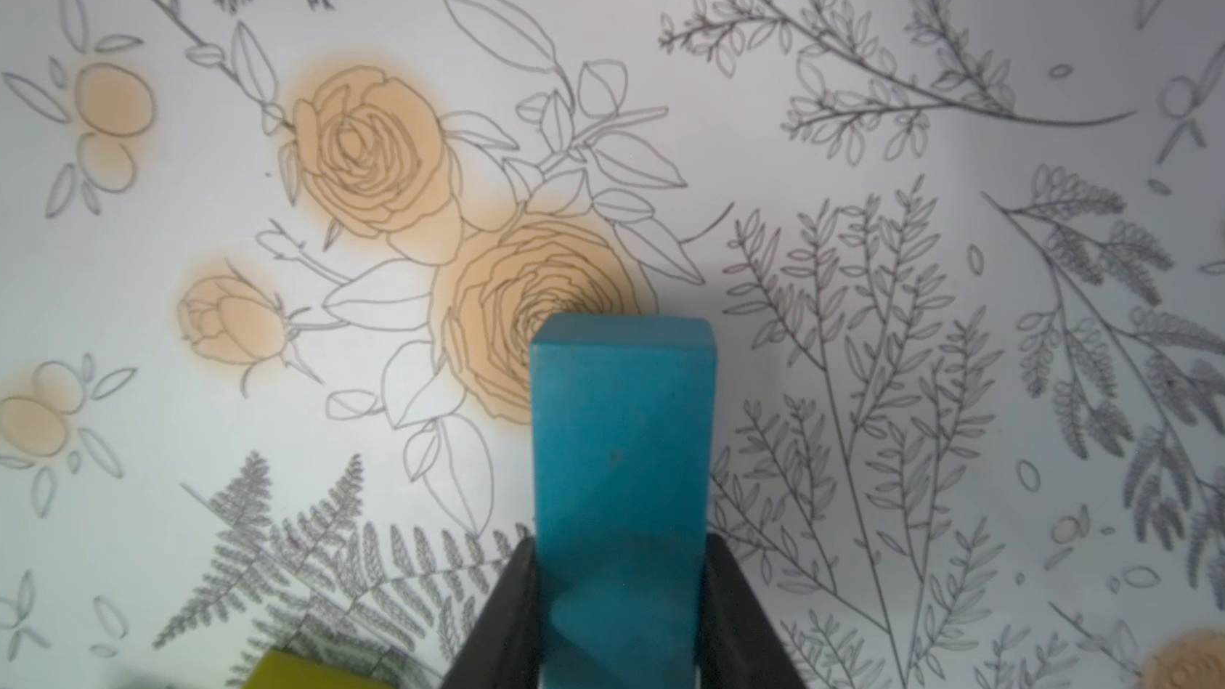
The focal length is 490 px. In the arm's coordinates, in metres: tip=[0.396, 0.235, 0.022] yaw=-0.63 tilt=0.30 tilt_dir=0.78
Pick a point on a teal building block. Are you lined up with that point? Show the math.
Teal building block: at (621, 449)
Where the gripper would land: (615, 562)
Error right in the image ≈ 0.000 m
Error up in the image ≈ 0.029 m
Image right, in the arm's axes = (cos(yaw), sin(yaw)) = (cos(-0.63), sin(-0.63)) = (0.808, -0.589)
Image up, in the arm's axes = (-sin(yaw), cos(yaw)) = (0.589, 0.808)
Move = error right · image right + error up · image up = 0.000 · (0.808, -0.589) + 0.029 · (0.589, 0.808) = (0.017, 0.023) m
Target = tip + move = (0.396, 0.235) + (0.017, 0.023) = (0.413, 0.258) m
Length of the move = √(0.017² + 0.023²) = 0.029 m
Lined up (within 0.02 m)? 0.029 ≥ 0.02, so no
